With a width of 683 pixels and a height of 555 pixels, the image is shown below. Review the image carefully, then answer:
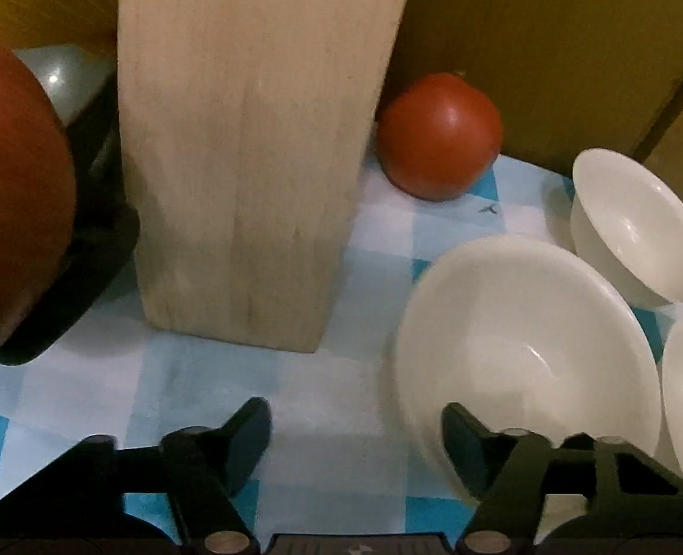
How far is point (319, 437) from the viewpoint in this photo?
16.3cm

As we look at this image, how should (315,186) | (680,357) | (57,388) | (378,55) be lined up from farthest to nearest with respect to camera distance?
(680,357), (57,388), (315,186), (378,55)

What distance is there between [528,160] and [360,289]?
175 mm

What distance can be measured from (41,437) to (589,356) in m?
0.240

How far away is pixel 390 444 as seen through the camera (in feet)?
0.542

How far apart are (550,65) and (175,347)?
0.841 feet

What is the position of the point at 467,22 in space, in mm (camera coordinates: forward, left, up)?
(212, -69, 146)

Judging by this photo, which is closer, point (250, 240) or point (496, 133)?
point (250, 240)

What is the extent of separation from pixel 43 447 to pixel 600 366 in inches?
9.50

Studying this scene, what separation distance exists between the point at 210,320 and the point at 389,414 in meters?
0.081

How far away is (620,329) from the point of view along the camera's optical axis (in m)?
0.166

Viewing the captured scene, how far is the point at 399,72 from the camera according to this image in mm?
245

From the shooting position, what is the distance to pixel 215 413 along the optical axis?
161 mm

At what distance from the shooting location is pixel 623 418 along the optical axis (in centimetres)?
15.1

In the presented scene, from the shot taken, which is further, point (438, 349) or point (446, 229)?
point (446, 229)

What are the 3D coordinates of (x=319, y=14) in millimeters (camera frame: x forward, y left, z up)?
(90, 6, 62)

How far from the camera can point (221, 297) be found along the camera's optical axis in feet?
0.514

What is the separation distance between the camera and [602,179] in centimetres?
23.7

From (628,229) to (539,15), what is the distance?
0.149m

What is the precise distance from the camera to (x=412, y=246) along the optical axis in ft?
0.728

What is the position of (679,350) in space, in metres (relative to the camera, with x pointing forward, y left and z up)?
(0.171, -0.170, -0.033)

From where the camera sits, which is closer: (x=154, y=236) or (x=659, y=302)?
(x=154, y=236)

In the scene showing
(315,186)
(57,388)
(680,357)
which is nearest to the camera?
(315,186)
